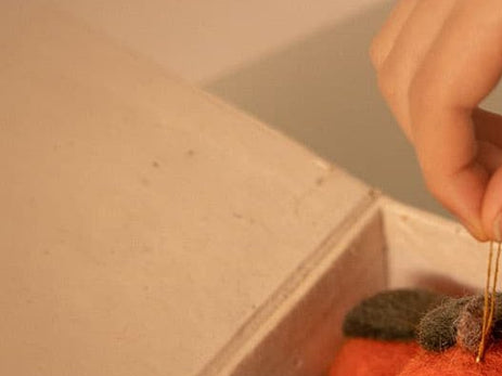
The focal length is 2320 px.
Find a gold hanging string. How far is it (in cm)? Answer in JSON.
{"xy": [489, 296], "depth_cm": 61.9}
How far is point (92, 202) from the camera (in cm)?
70.2
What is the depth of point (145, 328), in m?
0.681
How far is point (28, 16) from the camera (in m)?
0.728
